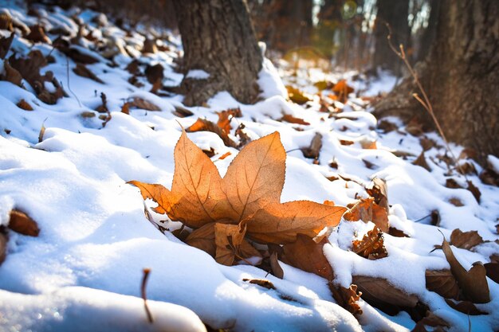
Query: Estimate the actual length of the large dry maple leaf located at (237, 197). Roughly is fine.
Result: Roughly 136 millimeters
